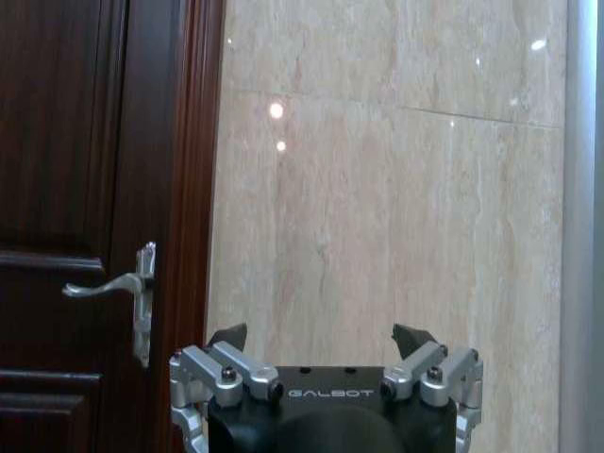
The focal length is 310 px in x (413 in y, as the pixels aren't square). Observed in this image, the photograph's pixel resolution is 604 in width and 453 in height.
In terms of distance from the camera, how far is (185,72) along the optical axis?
0.412 m

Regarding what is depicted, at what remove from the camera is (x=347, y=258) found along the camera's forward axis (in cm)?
43.2

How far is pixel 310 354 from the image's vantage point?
1.396ft

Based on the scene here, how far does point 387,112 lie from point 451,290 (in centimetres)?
21.2

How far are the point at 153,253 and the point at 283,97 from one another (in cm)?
28.3

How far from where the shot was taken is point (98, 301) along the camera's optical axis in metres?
0.499

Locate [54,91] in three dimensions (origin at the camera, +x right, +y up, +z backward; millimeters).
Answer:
(-416, 177, -507)

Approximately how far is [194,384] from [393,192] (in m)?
0.350

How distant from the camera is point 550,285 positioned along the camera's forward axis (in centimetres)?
44.9

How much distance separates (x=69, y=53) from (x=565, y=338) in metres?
0.845

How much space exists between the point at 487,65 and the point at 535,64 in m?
0.076

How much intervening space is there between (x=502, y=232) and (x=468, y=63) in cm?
19.3

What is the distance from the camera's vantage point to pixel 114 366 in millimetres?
500

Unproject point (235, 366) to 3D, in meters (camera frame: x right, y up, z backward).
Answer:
(-0.032, -0.046, -0.141)

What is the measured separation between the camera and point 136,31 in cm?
51.7

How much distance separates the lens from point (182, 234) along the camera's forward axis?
40.1 centimetres

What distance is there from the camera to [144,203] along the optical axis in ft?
1.667

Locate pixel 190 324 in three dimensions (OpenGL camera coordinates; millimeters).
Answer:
(-147, -88, -393)
